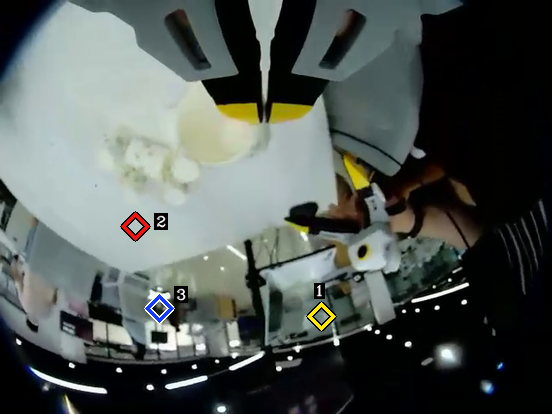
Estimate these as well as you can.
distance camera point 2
0.50 metres
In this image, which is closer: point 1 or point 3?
point 3
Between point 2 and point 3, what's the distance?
5.27 metres
